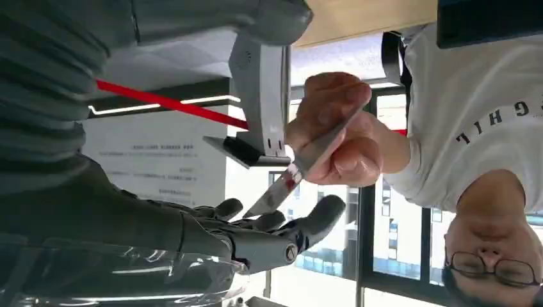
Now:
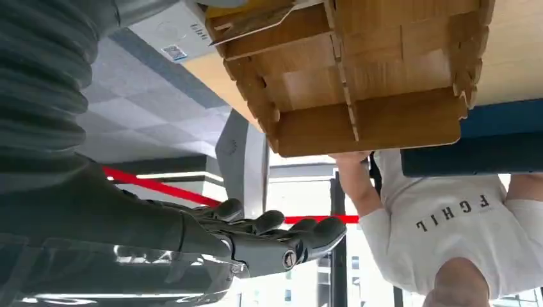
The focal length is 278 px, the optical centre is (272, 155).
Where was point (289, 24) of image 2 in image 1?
out of view
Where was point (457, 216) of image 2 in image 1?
[507, 121]
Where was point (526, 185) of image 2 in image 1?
out of view
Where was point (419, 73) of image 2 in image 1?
out of view
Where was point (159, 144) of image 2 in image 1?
[180, 68]
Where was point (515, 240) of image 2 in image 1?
out of view
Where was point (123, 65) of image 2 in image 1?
out of view
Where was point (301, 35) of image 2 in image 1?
out of view
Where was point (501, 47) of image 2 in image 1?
out of view
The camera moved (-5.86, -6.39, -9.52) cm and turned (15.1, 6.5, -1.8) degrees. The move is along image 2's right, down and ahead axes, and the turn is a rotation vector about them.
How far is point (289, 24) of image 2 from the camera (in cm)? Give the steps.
Same point in image 1: out of view, so can't triangulate
Depth ≈ 23.5 cm
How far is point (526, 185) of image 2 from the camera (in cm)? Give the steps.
Same point in image 1: out of view, so can't triangulate
Depth ≈ 75.7 cm
